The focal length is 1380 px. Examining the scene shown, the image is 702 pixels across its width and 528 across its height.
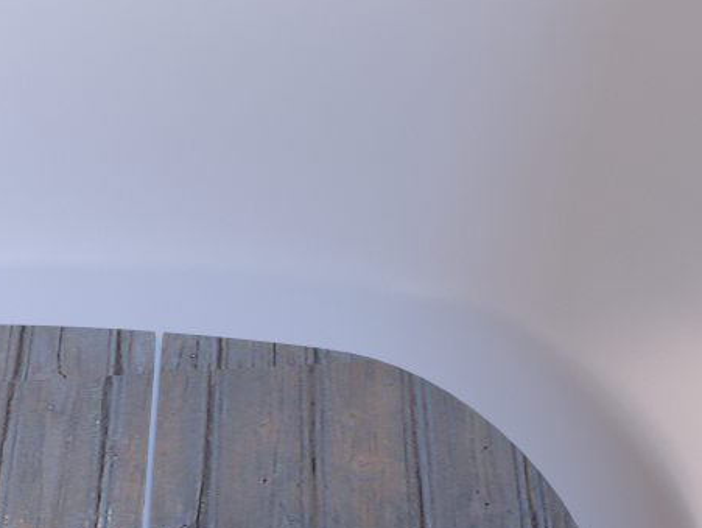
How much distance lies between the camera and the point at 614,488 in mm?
1136

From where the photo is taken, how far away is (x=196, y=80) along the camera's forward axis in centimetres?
116

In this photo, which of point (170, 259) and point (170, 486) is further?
point (170, 259)

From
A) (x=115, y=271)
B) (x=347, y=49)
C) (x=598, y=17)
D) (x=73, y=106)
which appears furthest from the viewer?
(x=115, y=271)

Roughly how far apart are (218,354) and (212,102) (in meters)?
0.23

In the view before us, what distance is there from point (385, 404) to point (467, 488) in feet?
0.34

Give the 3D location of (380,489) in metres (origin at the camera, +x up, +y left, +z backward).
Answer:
(-0.19, -0.02, -1.17)

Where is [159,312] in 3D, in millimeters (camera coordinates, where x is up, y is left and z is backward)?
(-43, 174, -1268)

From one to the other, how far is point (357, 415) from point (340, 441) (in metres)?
0.03

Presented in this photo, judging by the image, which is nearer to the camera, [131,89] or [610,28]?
[610,28]

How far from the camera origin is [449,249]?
3.96 ft

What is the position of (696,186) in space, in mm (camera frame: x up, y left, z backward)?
(60, -265, -1055)

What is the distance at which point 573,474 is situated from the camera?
1155 mm

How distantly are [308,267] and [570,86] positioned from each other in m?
0.30

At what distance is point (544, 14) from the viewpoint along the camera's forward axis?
1.05m

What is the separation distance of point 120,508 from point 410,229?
34 cm

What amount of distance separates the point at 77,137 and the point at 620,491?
1.80ft

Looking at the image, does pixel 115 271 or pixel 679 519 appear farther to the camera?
pixel 115 271

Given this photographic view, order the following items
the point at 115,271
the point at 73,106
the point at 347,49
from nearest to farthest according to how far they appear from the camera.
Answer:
the point at 347,49, the point at 73,106, the point at 115,271

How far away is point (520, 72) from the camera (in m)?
1.09

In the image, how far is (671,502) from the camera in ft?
3.63

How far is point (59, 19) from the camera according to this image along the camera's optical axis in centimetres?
114

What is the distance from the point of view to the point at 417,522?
45.2 inches
